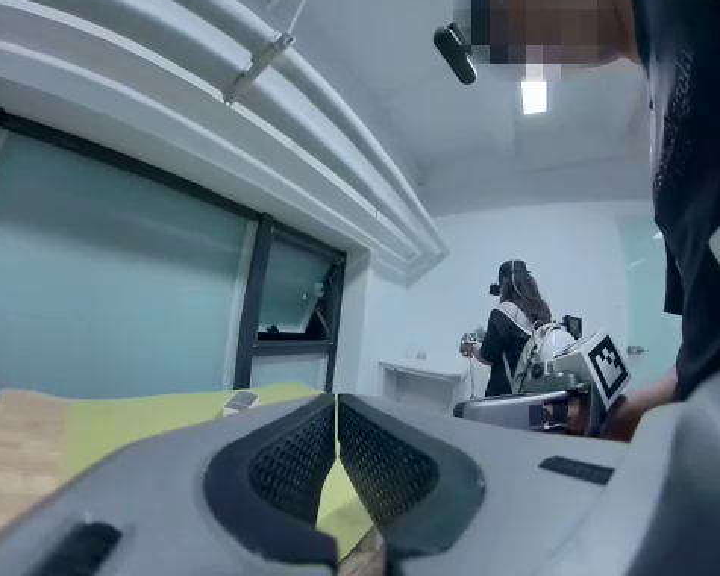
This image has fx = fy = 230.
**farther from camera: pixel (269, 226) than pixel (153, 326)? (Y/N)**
Y

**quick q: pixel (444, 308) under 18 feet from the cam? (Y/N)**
Y

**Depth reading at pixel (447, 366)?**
7.3 feet

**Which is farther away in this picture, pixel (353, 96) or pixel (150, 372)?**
pixel (353, 96)

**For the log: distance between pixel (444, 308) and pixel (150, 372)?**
8.6 feet

